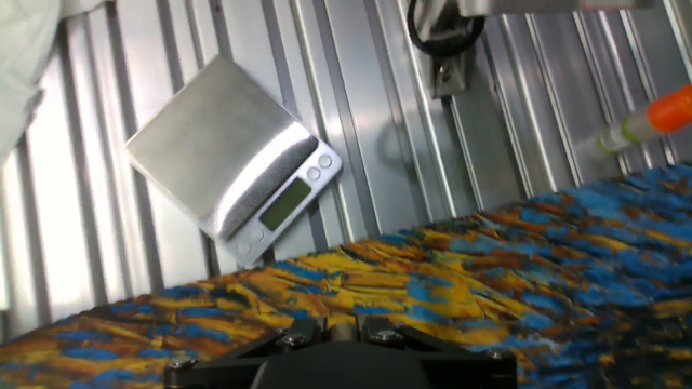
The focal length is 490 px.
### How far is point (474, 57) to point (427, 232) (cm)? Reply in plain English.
They're about 14.3 centimetres apart.

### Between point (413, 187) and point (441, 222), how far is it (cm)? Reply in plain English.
I get 3.3 centimetres.

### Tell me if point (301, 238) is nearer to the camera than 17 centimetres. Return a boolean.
False

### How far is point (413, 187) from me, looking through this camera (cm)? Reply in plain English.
Around 36.6 centimetres.

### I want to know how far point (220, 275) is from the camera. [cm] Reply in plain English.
It's 35.1 centimetres away.

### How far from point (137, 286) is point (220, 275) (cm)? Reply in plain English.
It's about 5.7 centimetres.

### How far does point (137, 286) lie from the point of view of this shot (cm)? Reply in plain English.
Somewhere near 34.5 centimetres.

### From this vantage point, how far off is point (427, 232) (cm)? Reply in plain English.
Its depth is about 35.8 centimetres.

